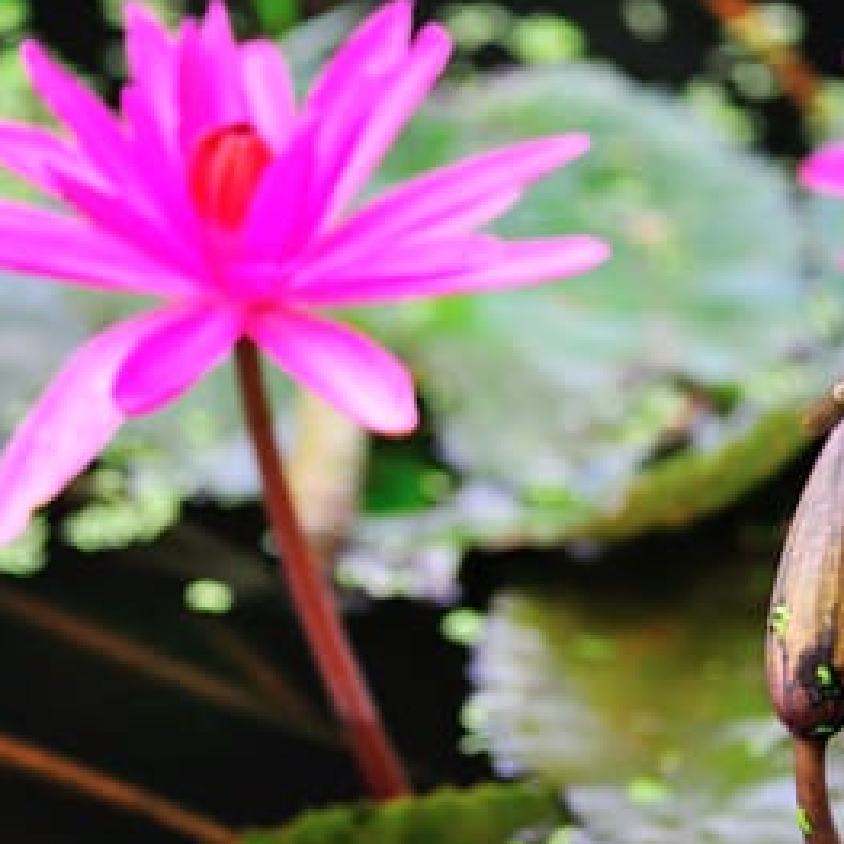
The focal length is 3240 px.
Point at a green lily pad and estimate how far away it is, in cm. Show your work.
Position in the image: (620, 335)
Edge pixels: (402, 585), (749, 155)
Apparent size = √((749 − 402)² + (585 − 155)²) = 553 px
Physical size ≈ 16.5 cm
Depth = focal length × physical size ÷ apparent size = 3240 × 16.5 ÷ 553 = 96.7 cm
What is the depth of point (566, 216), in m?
1.02
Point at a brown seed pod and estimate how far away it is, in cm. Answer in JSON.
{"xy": [832, 569], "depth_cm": 62.7}
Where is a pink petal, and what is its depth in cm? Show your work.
Position in the image: (454, 271)
Edge pixels: (290, 290), (608, 248)
Apparent size = √((608 − 290)² + (290 − 248)²) = 321 px
Physical size ≈ 7.2 cm
Depth = focal length × physical size ÷ apparent size = 3240 × 7.2 ÷ 321 = 72.7 cm
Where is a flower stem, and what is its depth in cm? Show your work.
Position in the image: (316, 601)
Edge pixels: (239, 344), (386, 800)
Apparent size = √((386 − 239)² + (800 − 344)²) = 479 px
Physical size ≈ 11.7 cm
Depth = focal length × physical size ÷ apparent size = 3240 × 11.7 ÷ 479 = 79.1 cm
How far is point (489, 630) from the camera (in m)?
0.87
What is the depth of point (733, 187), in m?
1.03
